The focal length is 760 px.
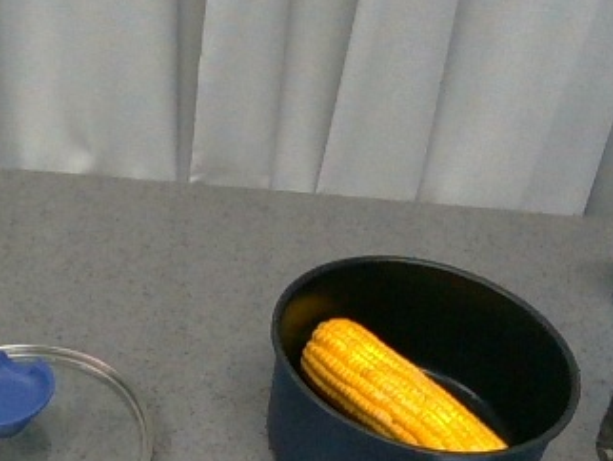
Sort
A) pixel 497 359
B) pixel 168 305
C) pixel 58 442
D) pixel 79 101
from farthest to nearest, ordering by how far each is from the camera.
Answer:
pixel 79 101 > pixel 168 305 > pixel 497 359 > pixel 58 442

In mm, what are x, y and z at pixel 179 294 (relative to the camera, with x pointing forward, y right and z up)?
(585, -99, -50)

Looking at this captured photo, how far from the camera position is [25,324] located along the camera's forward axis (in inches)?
20.72

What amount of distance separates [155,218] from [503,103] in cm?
32.9

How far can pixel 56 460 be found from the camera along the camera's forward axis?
0.422 metres

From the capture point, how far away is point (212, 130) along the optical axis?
0.706 m

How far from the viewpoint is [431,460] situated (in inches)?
14.44

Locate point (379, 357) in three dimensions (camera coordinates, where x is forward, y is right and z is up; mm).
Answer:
(457, 43, -75)

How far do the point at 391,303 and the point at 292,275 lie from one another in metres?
0.136

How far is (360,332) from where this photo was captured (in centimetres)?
48.1

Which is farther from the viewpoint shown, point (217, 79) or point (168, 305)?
point (217, 79)

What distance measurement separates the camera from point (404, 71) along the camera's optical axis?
68.8 centimetres

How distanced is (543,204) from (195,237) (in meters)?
0.353

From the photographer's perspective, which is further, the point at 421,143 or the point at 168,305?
the point at 421,143

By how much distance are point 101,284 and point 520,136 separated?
407mm

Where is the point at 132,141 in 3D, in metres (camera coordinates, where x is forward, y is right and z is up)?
(0.716, -0.166, 0.084)

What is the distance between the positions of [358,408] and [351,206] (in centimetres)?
33.4

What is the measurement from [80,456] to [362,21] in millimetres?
421

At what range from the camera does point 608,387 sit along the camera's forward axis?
1.852 ft

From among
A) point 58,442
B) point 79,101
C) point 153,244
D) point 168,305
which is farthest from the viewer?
point 79,101

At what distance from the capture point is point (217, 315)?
22.35 inches

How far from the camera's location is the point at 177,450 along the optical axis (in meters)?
0.447
